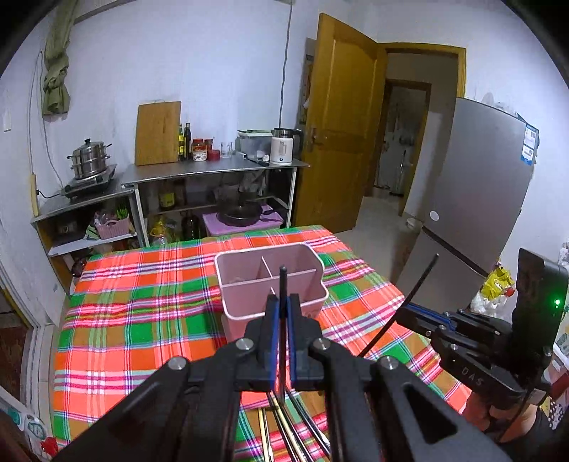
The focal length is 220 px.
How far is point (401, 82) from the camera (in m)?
2.12
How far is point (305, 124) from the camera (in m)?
1.40
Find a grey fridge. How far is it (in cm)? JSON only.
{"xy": [463, 241], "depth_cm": 81.2}
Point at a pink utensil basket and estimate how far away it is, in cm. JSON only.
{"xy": [248, 273], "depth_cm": 33.5}
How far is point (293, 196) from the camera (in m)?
1.67
